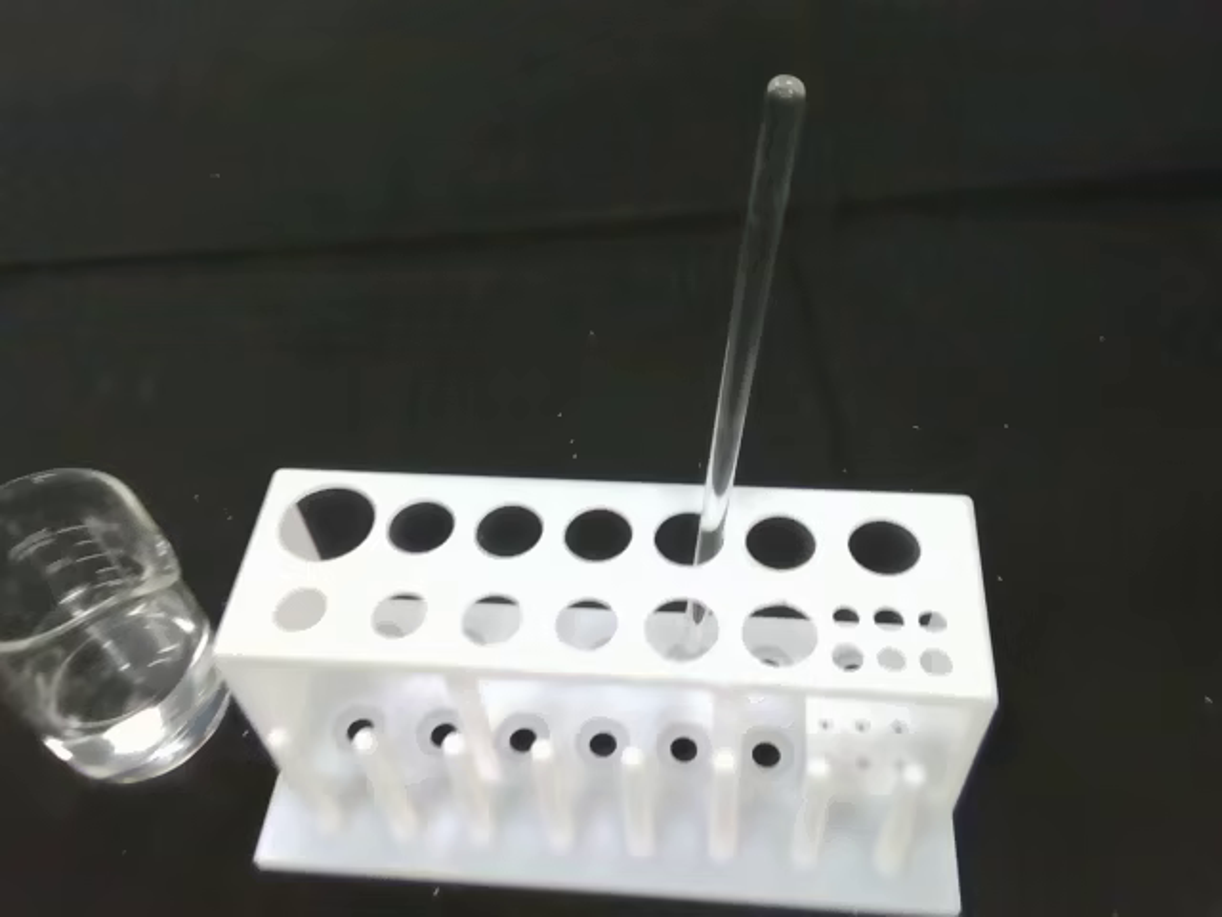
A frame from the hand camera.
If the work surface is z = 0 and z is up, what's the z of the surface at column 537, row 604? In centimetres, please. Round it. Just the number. 9
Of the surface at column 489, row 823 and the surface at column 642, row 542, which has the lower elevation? surface at column 489, row 823
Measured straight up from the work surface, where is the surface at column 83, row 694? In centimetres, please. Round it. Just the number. 6
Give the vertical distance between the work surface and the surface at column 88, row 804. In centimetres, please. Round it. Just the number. 0
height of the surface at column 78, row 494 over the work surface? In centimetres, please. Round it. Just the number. 9
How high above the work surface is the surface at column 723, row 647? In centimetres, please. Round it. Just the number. 9
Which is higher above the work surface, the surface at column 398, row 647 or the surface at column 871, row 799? surface at column 398, row 647
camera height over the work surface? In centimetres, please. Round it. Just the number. 39
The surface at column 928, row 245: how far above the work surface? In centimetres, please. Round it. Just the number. 0
